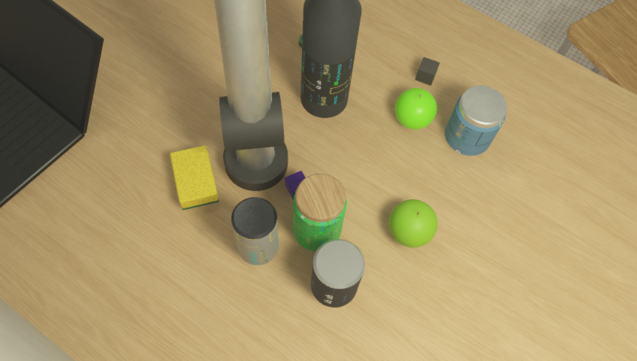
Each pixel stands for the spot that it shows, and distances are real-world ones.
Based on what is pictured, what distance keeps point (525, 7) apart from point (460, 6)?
1.421m

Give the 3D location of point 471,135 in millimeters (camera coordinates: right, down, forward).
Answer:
(256, -75, 982)

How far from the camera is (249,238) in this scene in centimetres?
82.9

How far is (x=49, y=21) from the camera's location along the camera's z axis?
957 millimetres

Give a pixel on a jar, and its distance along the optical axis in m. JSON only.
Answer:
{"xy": [318, 210], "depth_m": 0.838}

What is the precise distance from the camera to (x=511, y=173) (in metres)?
1.032

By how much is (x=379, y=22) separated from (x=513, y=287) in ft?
1.882

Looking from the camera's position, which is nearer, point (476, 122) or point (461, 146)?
point (476, 122)

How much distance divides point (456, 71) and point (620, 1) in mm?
1074

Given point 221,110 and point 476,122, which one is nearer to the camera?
point 221,110

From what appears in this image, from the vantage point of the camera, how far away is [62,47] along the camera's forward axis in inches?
37.92

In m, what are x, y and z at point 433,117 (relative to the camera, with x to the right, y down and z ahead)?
(0.201, -0.110, 1.027)

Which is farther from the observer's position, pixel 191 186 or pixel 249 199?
pixel 191 186

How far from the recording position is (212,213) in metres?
0.972

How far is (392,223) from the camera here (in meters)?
0.925

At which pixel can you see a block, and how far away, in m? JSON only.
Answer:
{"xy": [427, 71], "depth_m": 1.084}

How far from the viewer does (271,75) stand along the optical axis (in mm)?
1104

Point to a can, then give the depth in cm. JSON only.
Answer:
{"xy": [255, 230], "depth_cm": 83.1}

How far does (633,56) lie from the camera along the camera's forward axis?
176.3cm

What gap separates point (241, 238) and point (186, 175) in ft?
0.620
